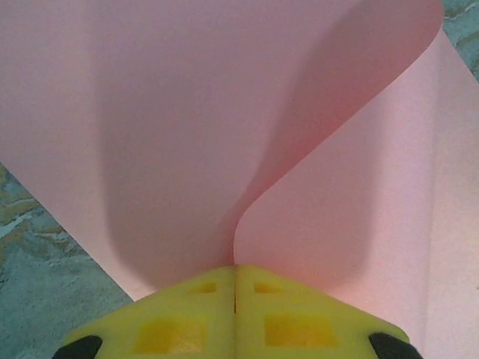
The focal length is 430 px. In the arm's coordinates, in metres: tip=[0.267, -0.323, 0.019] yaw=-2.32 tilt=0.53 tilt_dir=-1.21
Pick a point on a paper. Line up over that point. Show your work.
Paper: pixel (196, 57)
Where the gripper would land: (228, 286)
Error right in the picture ≈ -0.007 m
Error up in the picture ≈ 0.051 m
Picture right, in the arm's axes = (cos(yaw), sin(yaw)) = (cos(-2.32), sin(-2.32)) = (-0.681, -0.732)
Picture up, in the arm's axes = (-sin(yaw), cos(yaw)) = (0.732, -0.681)
Move = error right · picture right + error up · picture up = -0.007 · (-0.681, -0.732) + 0.051 · (0.732, -0.681) = (0.042, -0.030) m
Target = tip + move = (0.267, -0.323) + (0.042, -0.030) = (0.309, -0.353) m
Distance to move = √(0.042² + (-0.030)²) = 0.052 m
Already lined up (within 0.02 m)? 0.052 ≥ 0.02, so no
